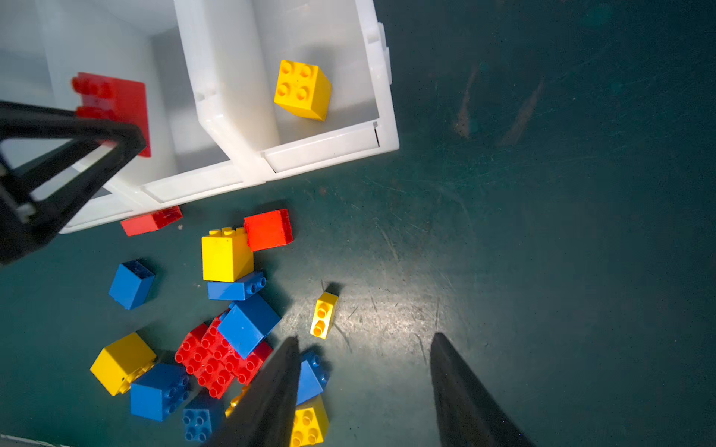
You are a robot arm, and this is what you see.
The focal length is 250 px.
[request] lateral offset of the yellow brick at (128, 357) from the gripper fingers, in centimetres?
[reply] Left: 24.5 cm.
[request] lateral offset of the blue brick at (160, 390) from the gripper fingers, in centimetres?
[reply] Left: 19.6 cm.
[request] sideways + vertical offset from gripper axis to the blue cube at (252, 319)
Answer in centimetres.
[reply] Left: 9.6 cm, down: 10.1 cm.
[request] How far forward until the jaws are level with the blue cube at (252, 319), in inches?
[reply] 4.1 in.
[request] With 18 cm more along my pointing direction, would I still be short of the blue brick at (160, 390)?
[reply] Nope.
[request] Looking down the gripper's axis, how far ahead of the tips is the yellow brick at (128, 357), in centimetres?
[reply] 11.4 cm.
